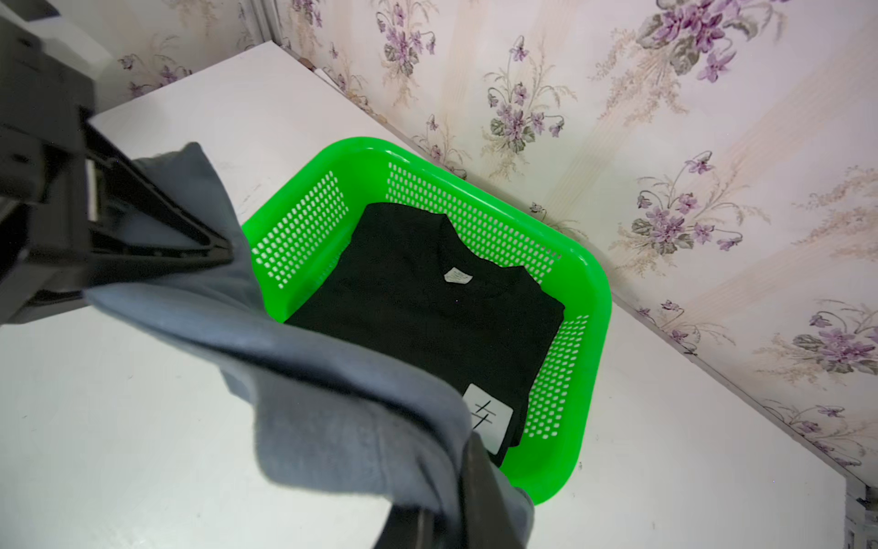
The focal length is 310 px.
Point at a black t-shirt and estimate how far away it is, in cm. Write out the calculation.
Position in the image: (428, 309)
Endpoints: (342, 252), (534, 381)
Apparent span = √((534 - 342)² + (381 - 252)²) = 231 px
True span ≈ 27.8 cm
Depth = focal length · true span / apparent span = 310 · 27.8 / 231 = 37.3 cm
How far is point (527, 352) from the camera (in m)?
0.368
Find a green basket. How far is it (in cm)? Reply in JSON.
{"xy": [585, 295], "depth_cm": 35.6}
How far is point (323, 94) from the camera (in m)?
0.547
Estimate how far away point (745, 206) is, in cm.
32.2
